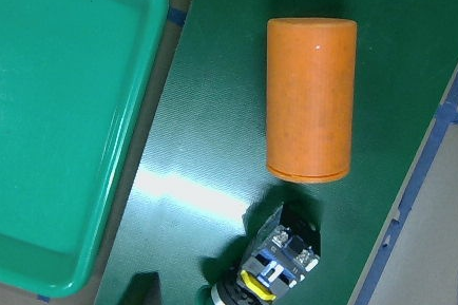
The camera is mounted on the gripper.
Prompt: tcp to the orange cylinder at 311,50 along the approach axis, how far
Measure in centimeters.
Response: roughly 7.5 centimetres

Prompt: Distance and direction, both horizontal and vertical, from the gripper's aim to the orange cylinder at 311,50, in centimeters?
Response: right by 0.7 centimetres / up by 7.5 centimetres

